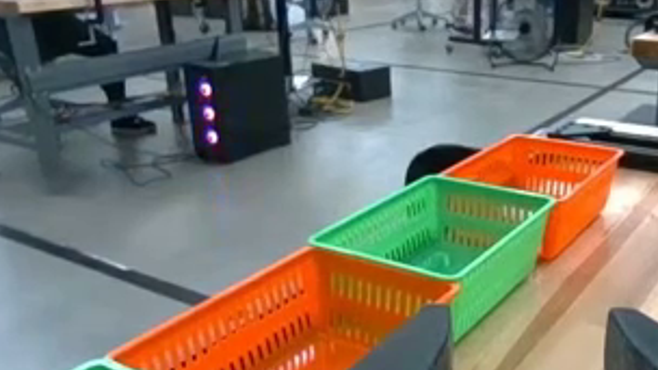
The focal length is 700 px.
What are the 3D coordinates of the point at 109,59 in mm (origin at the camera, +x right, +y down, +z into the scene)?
(-942, -549, 3399)

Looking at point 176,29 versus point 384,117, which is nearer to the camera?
point 176,29

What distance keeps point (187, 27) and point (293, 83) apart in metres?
0.829

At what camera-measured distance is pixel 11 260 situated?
2.698 metres

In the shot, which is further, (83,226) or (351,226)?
(83,226)

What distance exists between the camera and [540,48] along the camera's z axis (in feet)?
17.174

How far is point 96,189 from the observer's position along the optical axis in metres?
3.370

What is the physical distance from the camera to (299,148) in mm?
3746

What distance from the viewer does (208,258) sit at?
8.388 ft

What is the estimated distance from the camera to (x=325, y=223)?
277.1 centimetres

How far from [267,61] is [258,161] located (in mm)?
489

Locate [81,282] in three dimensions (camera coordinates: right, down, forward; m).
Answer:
(-0.787, 0.323, 2.476)

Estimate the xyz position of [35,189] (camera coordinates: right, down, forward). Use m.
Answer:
(-1.265, 0.028, 3.427)

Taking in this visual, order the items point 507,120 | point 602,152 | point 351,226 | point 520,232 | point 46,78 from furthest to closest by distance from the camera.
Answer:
point 507,120
point 46,78
point 602,152
point 351,226
point 520,232

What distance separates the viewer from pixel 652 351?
0.080 meters

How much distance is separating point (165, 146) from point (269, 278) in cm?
360.7

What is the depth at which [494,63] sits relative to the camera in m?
5.269

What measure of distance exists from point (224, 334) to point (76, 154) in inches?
145.98

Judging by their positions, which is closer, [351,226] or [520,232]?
[520,232]

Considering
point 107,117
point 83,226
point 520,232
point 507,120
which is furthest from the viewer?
point 507,120

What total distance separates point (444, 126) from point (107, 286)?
2.107 m

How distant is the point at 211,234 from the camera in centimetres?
277.1

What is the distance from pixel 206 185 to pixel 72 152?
97.8 cm
